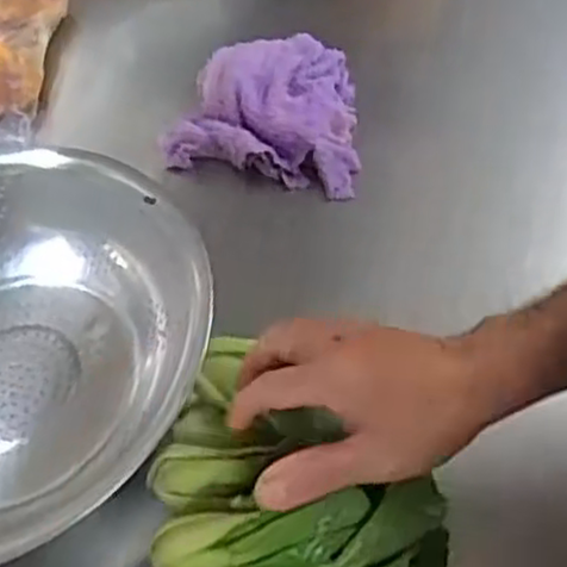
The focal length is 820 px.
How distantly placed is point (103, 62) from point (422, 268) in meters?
0.433

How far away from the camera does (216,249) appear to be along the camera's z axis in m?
0.625

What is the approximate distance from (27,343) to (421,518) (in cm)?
29.3

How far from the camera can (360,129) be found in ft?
2.132

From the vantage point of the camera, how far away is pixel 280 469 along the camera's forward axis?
1.324 feet

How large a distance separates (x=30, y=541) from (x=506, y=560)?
296 mm

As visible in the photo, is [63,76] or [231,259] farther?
[63,76]

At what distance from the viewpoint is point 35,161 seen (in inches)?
22.09

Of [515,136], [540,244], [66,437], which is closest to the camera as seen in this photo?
[66,437]

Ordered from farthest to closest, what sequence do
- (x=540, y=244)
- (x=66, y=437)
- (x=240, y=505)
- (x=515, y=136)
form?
(x=515, y=136) > (x=540, y=244) > (x=66, y=437) > (x=240, y=505)

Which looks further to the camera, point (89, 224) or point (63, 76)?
point (63, 76)

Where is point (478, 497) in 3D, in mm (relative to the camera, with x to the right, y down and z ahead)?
(130, 139, 566)

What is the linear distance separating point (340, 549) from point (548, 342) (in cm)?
13.6

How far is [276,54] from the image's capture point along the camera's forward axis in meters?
0.673

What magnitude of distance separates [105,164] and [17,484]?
196 mm

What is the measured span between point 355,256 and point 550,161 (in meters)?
0.187

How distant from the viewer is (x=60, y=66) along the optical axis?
730 millimetres

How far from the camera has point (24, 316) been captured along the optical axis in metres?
0.589

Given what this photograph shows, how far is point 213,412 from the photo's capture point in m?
0.500

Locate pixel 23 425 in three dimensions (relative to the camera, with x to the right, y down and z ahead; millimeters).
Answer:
(-156, 82, 549)

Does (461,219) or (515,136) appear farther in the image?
(515,136)

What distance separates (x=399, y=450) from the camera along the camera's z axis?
1.277 feet

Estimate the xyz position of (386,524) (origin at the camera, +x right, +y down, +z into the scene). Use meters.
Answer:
(0.050, 0.111, 0.411)
